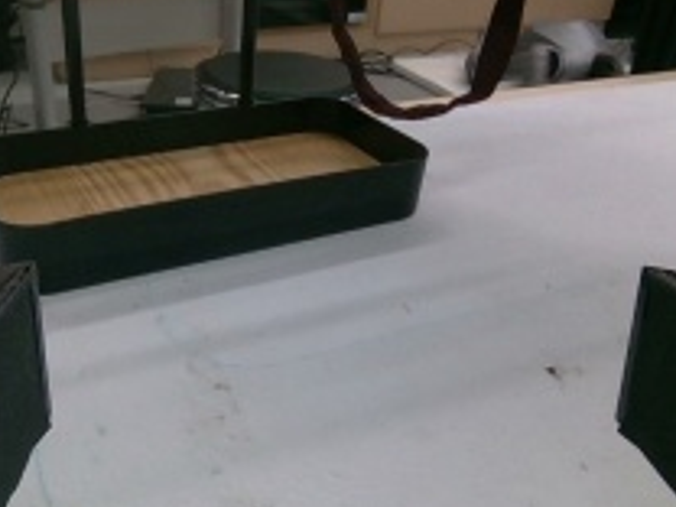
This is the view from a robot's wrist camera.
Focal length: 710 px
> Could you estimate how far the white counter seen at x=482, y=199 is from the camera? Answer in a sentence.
The camera is separated from the white counter seen at x=482, y=199 by 0.382 m.
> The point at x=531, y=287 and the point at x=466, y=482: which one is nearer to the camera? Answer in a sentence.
Out of the point at x=531, y=287 and the point at x=466, y=482, closest to the camera is the point at x=466, y=482.
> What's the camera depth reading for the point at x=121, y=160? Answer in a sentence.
The z-distance from the camera to the point at x=121, y=160 is 0.358 m.
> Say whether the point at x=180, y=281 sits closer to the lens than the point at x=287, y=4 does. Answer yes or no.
yes
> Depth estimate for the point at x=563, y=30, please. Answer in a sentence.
From where the picture was taken, the point at x=563, y=30 is about 2.706 m away.
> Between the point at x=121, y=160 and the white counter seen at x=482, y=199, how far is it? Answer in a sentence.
The white counter seen at x=482, y=199 and the point at x=121, y=160 are 0.190 m apart.
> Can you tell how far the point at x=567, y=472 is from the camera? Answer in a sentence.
The point at x=567, y=472 is at a depth of 0.219 m.
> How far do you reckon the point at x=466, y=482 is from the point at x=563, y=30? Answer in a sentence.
The vector from the point at x=466, y=482 to the point at x=563, y=30 has a length of 2.760 m.
